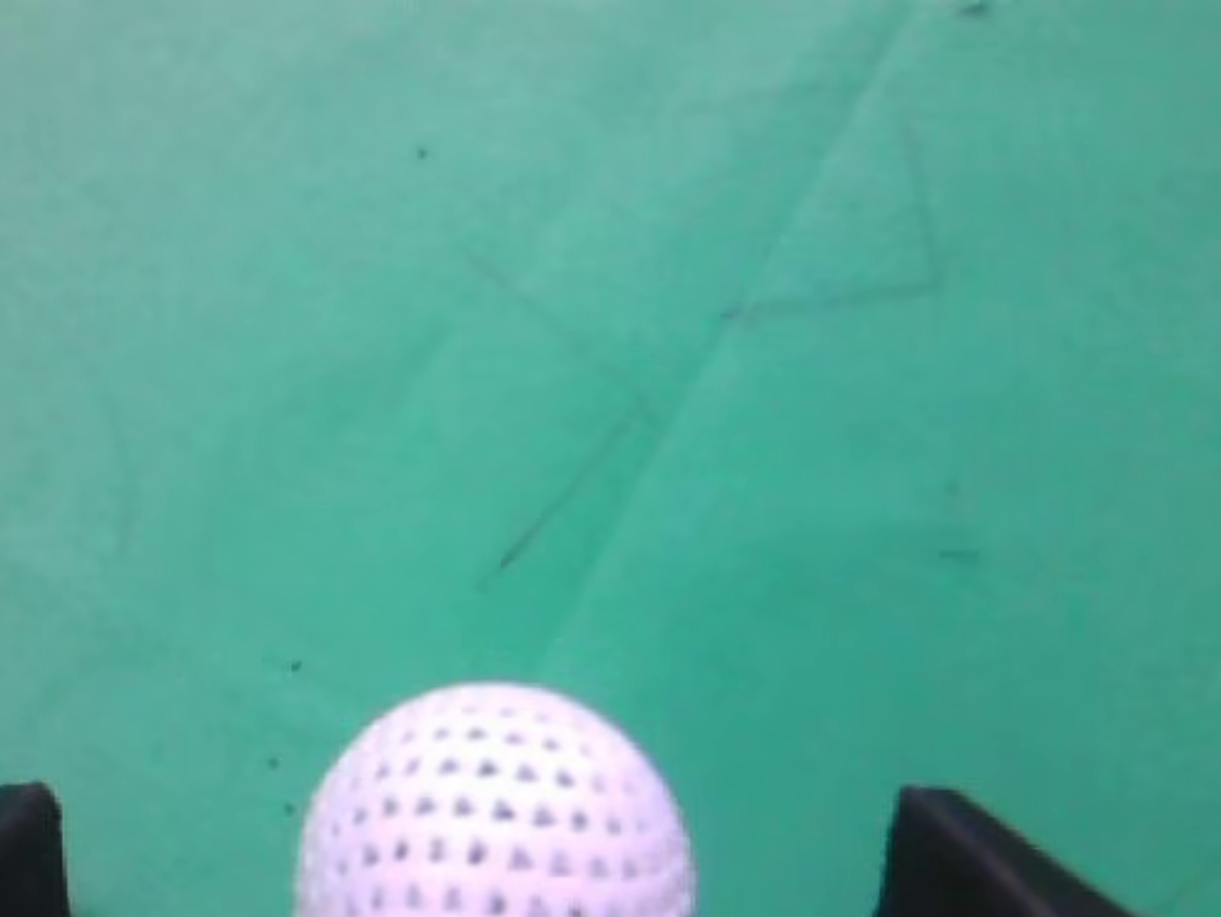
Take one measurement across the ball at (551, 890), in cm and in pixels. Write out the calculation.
Actual span ≈ 3.8 cm
Edges: (295, 890), (693, 890)
Span in the image = 693 - 295 = 398 px
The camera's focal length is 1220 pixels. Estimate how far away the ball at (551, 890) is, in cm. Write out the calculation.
Depth = focal length · actual span / span in the image = 1220 · 3.8 / 398 = 11.6 cm
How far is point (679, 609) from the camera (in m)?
0.16
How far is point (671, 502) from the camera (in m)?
0.16
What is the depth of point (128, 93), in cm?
16.3
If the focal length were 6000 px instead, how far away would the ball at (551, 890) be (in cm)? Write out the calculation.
Depth = focal length · actual span / span in the image = 6000 · 3.8 / 398 = 57.3 cm
